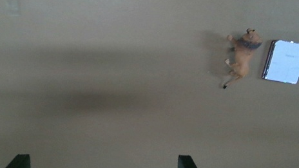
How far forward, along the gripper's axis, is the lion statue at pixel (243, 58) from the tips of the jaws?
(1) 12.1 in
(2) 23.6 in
1
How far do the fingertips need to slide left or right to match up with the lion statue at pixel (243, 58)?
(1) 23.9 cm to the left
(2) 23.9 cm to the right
2
